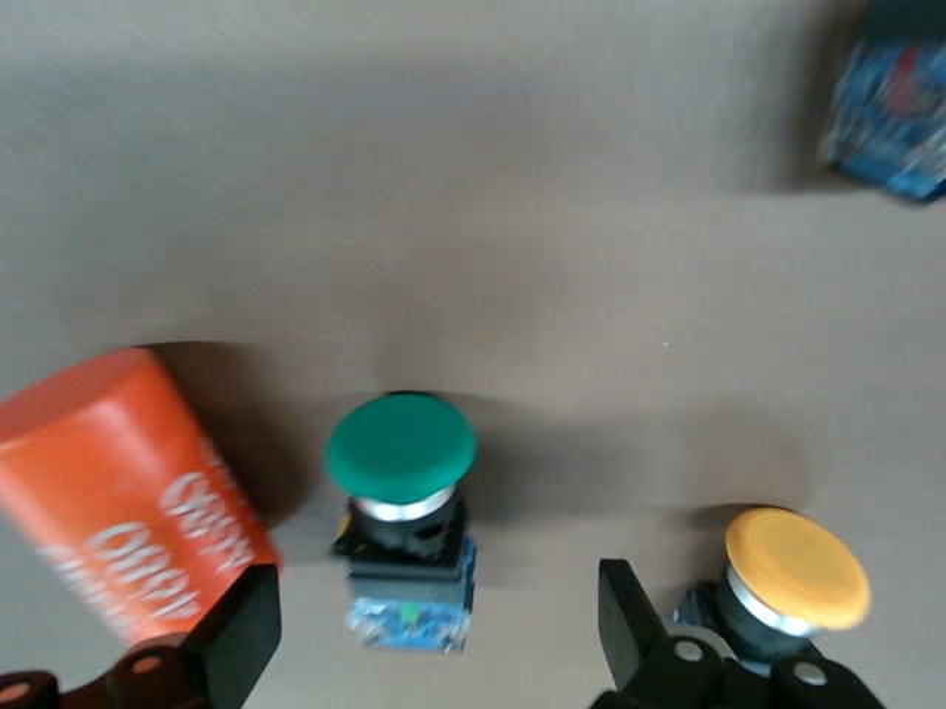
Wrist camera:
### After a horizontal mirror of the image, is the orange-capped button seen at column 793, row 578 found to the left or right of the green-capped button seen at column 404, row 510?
left

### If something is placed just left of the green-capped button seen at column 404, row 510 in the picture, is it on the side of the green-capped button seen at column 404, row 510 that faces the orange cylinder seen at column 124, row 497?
yes

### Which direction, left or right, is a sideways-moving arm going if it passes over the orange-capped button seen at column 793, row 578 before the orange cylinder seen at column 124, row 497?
left

